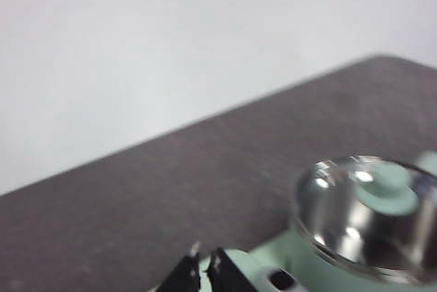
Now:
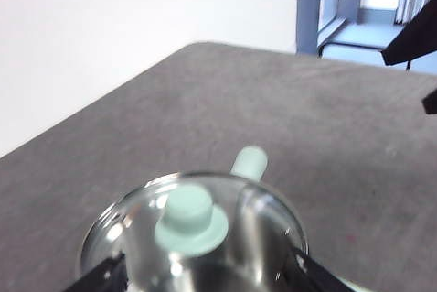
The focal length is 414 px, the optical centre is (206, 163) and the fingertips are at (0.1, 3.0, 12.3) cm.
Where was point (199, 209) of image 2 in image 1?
[399, 181]
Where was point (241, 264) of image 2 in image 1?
[405, 244]
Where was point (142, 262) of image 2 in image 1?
[327, 217]
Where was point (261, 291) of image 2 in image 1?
[417, 267]
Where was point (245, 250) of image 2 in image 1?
[412, 233]
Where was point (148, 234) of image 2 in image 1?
[339, 196]
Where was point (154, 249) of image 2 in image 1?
[339, 209]
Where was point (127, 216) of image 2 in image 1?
[328, 178]
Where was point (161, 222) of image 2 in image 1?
[360, 185]
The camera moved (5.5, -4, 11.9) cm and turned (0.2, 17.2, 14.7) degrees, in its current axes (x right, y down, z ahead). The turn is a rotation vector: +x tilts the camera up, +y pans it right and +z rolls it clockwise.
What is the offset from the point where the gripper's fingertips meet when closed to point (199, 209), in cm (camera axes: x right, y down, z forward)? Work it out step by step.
Match in image 1: (399, 181)
Lens distortion: small
Without the rotation = (399, 181) rotated by (-0.2, -17.2, -14.7) degrees = (262, 151)
Parallax in x = 262 - 199 = 63 px
Pixels from centre = 262 - 206 = 56 px
Depth = (focal length * move right - pixels from centre * move ahead) / parallax = (414 * 5.5 - 56 * 11.9) / 63 = (2277 - 666.4) / 63 = 1610.6 / 63 = 25.6 cm
Right of the camera = (x - centre x) * depth / focal length = (199 - 206) * 25.6 / 414 = -0.4 cm
Down from the camera = (y - centre y) * depth / focal length = (209 - 163) * 25.6 / 414 = 2.8 cm
From the fingertips = (right, down, depth) - fingertips = (-0.4, 2.8, 25.6) - (0.1, 3.0, 12.3) = (-0.5, -0.2, 13.3) cm
Between the fingers? no
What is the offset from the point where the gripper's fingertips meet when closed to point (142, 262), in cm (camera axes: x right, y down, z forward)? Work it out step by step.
Match in image 1: (327, 217)
Lens distortion: small
Without the rotation = (327, 217) rotated by (-0.2, -17.2, -14.7) degrees = (210, 200)
Parallax in x = 210 - 142 = 68 px
Pixels from centre = 210 - 206 = 4 px
Depth = (focal length * move right - pixels from centre * move ahead) / parallax = (414 * 5.5 - 4 * 11.9) / 68 = (2277 - 47.6) / 68 = 2229.4 / 68 = 32.8 cm
Right of the camera = (x - centre x) * depth / focal length = (142 - 206) * 32.8 / 414 = -5.1 cm
Down from the camera = (y - centre y) * depth / focal length = (262 - 163) * 32.8 / 414 = 7.8 cm
From the fingertips = (right, down, depth) - fingertips = (-5.1, 7.8, 32.8) - (0.1, 3.0, 12.3) = (-5.2, 4.8, 20.5) cm
Between the fingers? no
